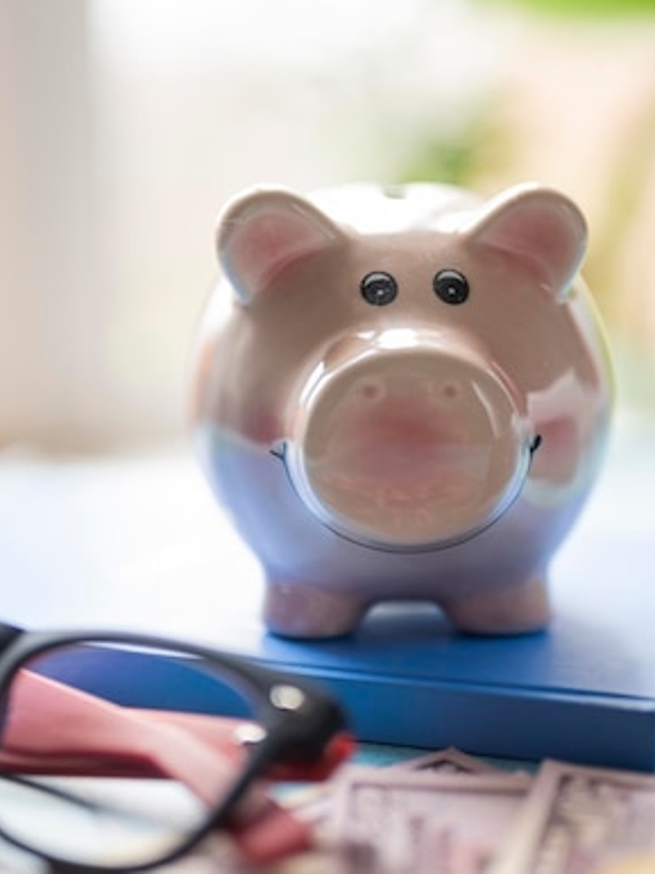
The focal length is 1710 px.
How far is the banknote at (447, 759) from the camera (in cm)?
48.8
